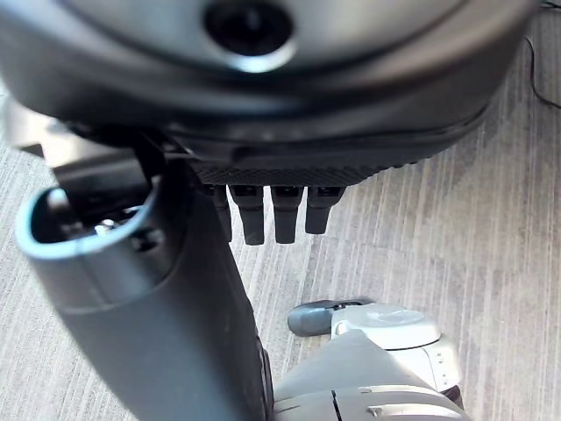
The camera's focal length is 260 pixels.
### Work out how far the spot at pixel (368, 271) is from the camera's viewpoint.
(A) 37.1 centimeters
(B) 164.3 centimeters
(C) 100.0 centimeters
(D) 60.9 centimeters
(D)

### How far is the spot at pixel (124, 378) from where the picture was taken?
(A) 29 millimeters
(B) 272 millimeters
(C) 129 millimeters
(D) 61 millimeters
(D)

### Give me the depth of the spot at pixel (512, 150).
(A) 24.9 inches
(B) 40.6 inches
(A)

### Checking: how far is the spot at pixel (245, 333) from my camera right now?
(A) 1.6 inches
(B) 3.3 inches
(B)

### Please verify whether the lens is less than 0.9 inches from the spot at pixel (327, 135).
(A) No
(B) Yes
(A)

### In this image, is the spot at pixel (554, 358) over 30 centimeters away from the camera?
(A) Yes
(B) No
(A)

